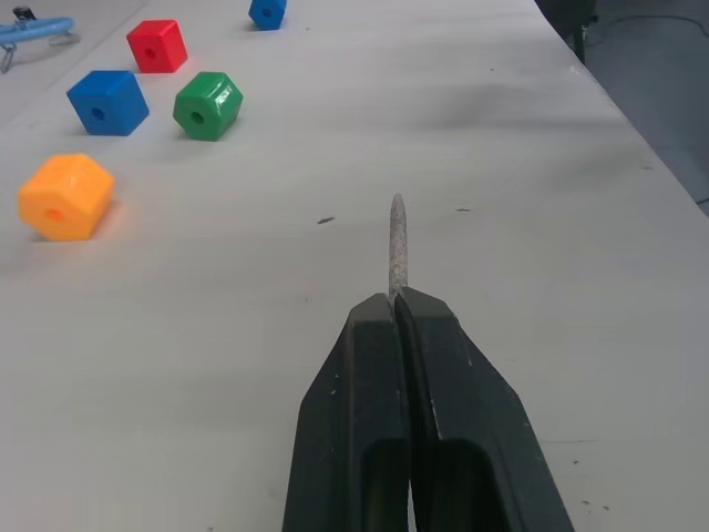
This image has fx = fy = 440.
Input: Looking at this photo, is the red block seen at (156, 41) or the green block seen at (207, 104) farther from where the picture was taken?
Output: My answer is the red block.
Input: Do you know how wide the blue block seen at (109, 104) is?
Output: Maybe 0.040 metres.
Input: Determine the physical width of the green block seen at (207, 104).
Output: Close to 0.039 metres.
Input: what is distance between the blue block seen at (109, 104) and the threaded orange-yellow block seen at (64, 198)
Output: Estimated: 0.095 metres.
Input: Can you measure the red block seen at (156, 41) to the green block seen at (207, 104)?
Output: Straight line: 0.125 metres.
